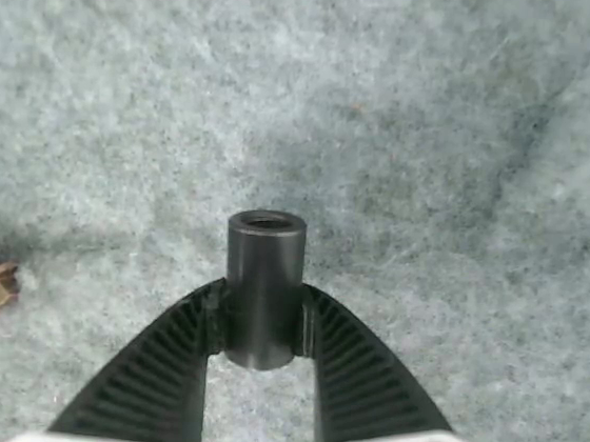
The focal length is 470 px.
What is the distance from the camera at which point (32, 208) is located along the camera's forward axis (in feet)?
0.460

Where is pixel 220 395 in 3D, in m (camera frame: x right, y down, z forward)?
(-0.024, 0.056, 0.152)

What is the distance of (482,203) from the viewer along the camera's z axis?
0.441 ft

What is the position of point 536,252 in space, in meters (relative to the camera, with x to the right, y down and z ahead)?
(0.069, 0.009, 0.137)

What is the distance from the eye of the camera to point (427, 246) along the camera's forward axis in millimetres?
138

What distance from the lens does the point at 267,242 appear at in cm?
10.8

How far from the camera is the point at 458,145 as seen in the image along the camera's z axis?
131 millimetres

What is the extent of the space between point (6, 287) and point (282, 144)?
0.089m

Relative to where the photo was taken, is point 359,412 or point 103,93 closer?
point 359,412

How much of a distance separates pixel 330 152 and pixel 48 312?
0.099m

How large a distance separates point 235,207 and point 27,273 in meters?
0.067

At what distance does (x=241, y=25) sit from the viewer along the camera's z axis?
0.414 ft

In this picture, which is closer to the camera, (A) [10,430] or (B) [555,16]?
(B) [555,16]

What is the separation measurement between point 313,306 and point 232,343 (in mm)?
22

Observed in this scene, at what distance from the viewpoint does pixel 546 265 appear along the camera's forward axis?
0.451 feet

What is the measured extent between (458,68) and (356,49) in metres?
0.028

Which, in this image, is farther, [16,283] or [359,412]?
[16,283]

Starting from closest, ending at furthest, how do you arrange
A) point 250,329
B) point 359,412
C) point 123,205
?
1. point 359,412
2. point 250,329
3. point 123,205

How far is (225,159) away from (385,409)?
8.0cm

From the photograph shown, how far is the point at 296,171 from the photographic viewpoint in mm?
135

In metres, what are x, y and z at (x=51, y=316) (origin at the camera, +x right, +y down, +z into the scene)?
(-0.075, 0.030, 0.147)

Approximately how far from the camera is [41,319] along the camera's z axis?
0.485ft

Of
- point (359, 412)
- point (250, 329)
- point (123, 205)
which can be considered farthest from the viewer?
point (123, 205)
